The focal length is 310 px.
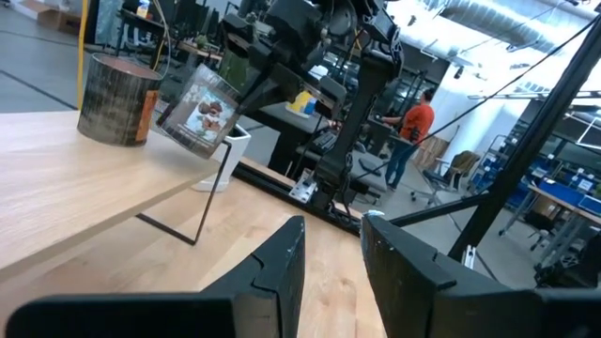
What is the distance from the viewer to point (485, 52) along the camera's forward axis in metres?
5.097

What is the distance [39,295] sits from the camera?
31.3 cm

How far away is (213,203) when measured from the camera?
0.632m

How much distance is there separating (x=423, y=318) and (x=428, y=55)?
6077 mm

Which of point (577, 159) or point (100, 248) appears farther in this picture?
point (577, 159)

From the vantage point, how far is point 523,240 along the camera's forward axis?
5047 millimetres

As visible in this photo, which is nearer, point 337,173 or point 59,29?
point 337,173

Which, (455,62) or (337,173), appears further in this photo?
(455,62)

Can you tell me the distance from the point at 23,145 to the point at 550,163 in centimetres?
626.2

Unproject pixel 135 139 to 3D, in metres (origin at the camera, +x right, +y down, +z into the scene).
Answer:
(-0.205, -0.040, 0.371)

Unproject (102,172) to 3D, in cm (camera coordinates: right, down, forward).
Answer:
(-19.7, 0.0, 29.7)

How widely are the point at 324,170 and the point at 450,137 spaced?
17.671 feet

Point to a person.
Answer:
(412, 127)

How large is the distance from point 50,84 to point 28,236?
3614mm

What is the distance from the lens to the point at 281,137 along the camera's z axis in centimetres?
112.6

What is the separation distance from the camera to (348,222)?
0.778 m

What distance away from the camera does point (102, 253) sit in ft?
1.293

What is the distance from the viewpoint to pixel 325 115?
40.3 centimetres
